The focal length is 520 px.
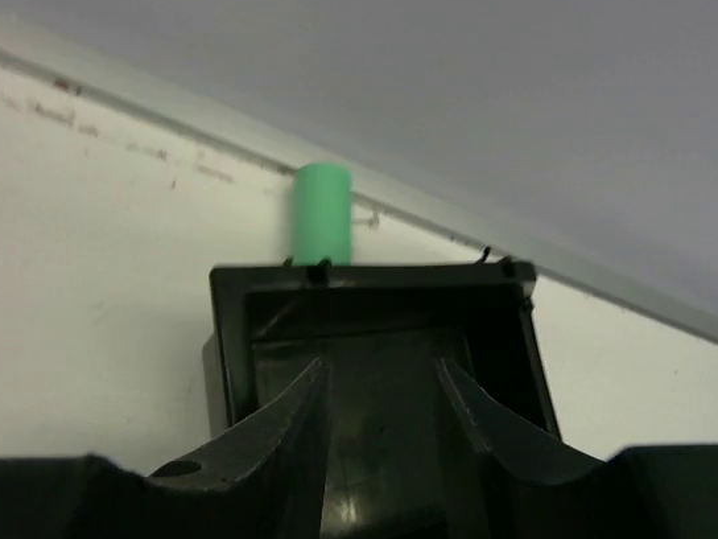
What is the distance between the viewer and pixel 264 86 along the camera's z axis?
29.1 cm

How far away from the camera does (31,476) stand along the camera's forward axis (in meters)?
0.035

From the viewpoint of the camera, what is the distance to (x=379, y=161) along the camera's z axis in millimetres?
306

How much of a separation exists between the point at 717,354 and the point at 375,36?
1.104 feet

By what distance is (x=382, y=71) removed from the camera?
0.283 m

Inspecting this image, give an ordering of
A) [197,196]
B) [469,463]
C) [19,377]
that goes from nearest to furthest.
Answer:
[469,463]
[19,377]
[197,196]

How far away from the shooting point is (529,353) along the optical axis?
0.807 feet

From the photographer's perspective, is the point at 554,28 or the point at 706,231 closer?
the point at 554,28

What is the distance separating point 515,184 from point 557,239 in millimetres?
52

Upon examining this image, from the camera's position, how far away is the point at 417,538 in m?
0.227

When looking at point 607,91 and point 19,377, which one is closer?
point 19,377

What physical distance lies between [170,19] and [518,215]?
23.4cm

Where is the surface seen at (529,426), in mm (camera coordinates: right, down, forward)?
(31, 28, 91)

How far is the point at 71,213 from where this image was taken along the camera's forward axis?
22.0 cm

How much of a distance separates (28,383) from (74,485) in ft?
0.622

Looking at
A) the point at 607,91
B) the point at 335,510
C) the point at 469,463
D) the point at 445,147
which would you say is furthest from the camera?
the point at 445,147

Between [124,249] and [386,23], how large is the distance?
161mm

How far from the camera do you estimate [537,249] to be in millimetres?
331

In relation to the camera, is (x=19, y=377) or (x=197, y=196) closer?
(x=19, y=377)

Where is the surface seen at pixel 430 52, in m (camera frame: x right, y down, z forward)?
(0.037, -0.111, 0.269)

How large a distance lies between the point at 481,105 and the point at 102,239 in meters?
0.206

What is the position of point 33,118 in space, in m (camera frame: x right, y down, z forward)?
(-0.136, -0.063, 0.227)

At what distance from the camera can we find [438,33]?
0.850 ft
